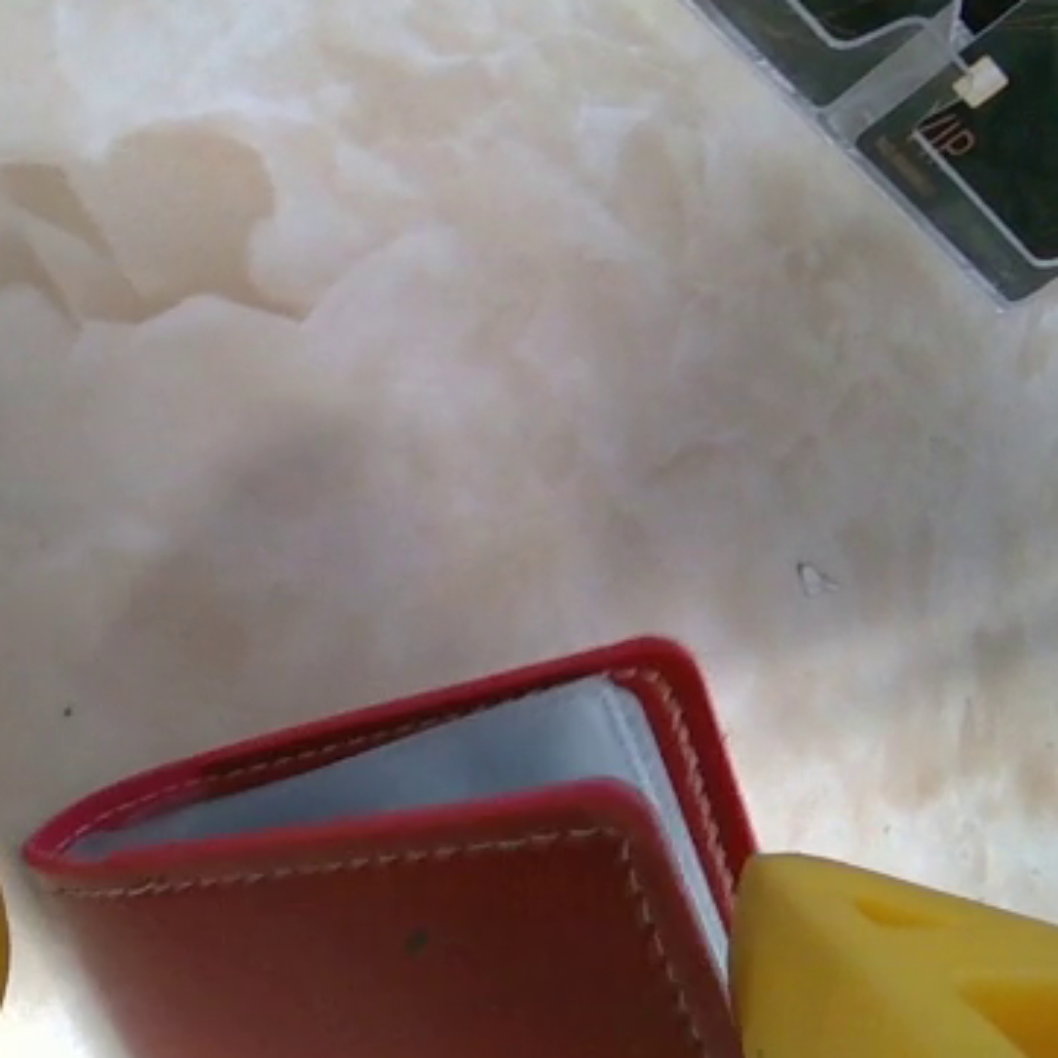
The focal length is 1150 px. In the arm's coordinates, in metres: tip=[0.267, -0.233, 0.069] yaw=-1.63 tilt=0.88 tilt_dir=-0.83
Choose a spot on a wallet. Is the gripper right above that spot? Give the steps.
Wallet: pixel (410, 936)
Spot straight below the gripper: (287, 883)
Gap right in the picture ≈ 0.007 m
Gap up in the picture ≈ -0.005 m
Picture right, in the arm's axes = (cos(yaw), sin(yaw)) = (cos(-1.63), sin(-1.63)) = (-0.059, -0.998)
Picture up, in the arm's axes = (-sin(yaw), cos(yaw)) = (0.998, -0.059)
Move = gap right · picture right + gap up · picture up = 0.007 · (-0.059, -0.998) + (-0.005) · (0.998, -0.059) = (-0.005, -0.007) m
Goal = tip + move = (0.267, -0.233) + (-0.005, -0.007) = (0.262, -0.240) m
Distance to move = √((-0.005)² + (-0.007)²) = 0.009 m
Lined up (within 0.02 m)? 0.009 < 0.02, so yes
